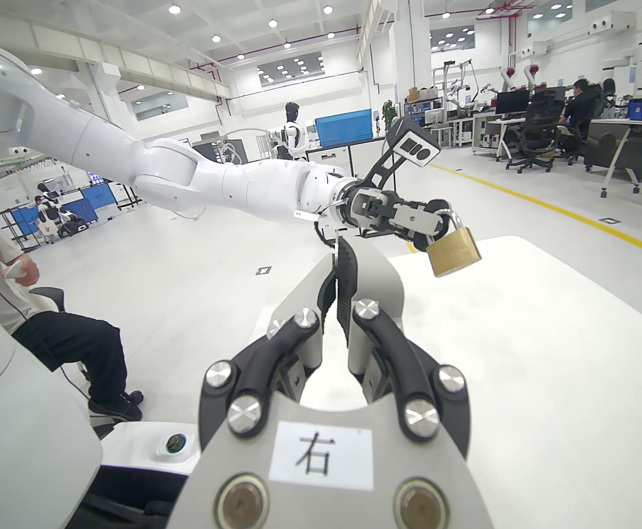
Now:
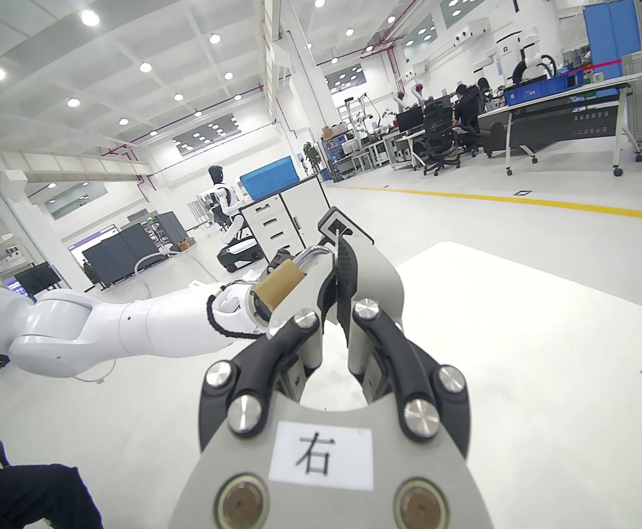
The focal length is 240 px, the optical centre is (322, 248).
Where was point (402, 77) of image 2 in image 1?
[517, 53]
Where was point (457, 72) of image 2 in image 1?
[582, 64]
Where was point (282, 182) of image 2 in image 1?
[354, 135]
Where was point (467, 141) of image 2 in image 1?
[568, 144]
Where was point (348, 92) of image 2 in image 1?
[450, 55]
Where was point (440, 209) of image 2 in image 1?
[511, 210]
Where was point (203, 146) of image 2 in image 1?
[284, 80]
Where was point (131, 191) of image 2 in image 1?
[209, 110]
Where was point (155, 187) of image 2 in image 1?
[231, 112]
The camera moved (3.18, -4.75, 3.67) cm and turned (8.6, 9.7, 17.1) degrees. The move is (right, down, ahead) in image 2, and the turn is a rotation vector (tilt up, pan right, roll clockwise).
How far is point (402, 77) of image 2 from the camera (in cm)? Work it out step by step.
Match in image 1: (517, 53)
Lens distortion: too large to triangulate
Depth: about 637.4 cm
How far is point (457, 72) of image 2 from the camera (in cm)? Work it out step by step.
Match in image 1: (582, 64)
Lens distortion: too large to triangulate
Depth: about 539.3 cm
